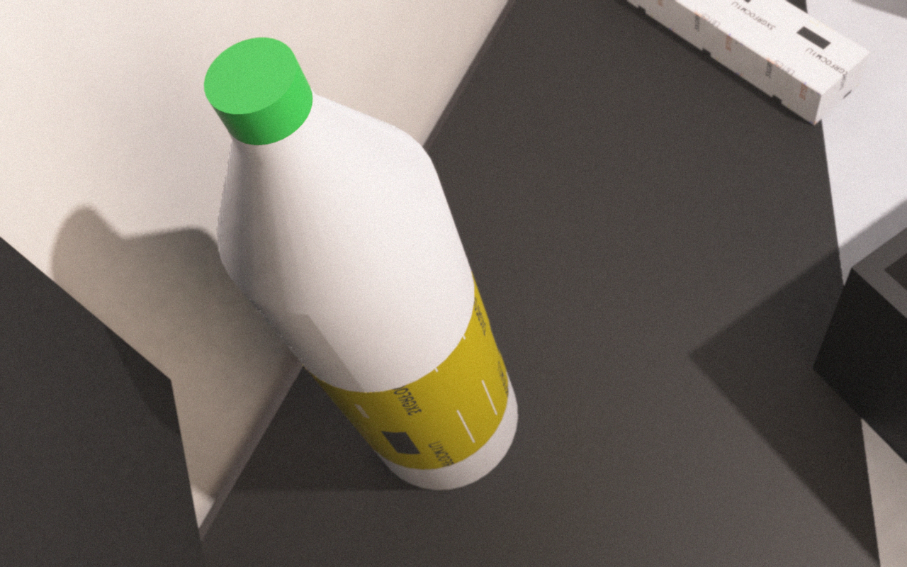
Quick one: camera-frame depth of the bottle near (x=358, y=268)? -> ~329mm.
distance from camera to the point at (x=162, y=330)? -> ~486mm.
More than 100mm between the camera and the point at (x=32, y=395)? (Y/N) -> Y.
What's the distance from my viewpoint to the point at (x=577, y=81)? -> ~657mm.
